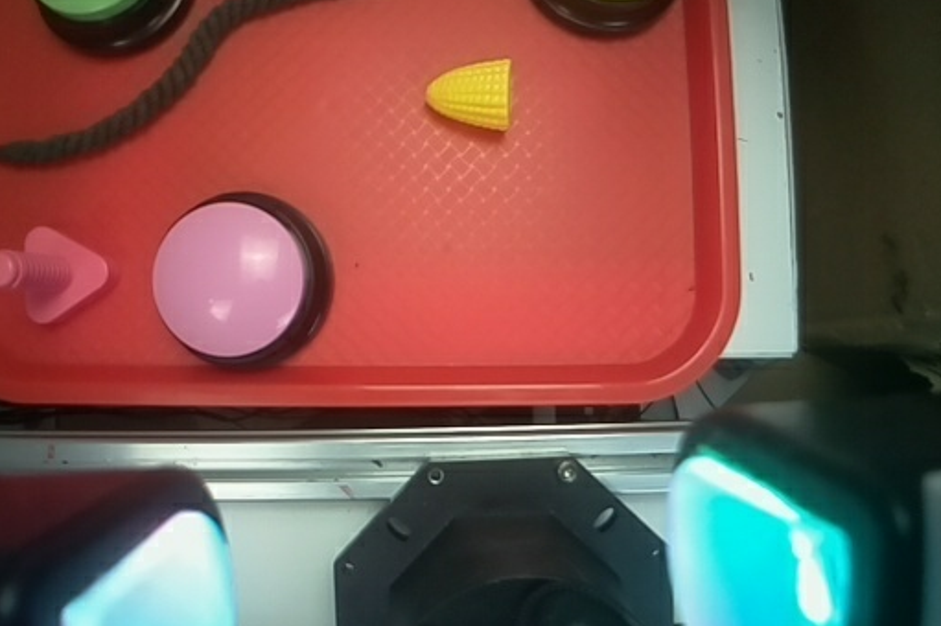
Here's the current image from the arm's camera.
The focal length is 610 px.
Input: Were the pink button @ (238, 280) and the small yellow corn cob @ (474, 94) swapped, would the camera then see the small yellow corn cob @ (474, 94) to the right or left of the pink button @ (238, 280)?
A: right
B: left
Output: B
Input: To widen the gap between the small yellow corn cob @ (474, 94) and the pink button @ (238, 280), which way in the picture should the small yellow corn cob @ (474, 94) be slid, right or left?
A: left
B: right
Output: B
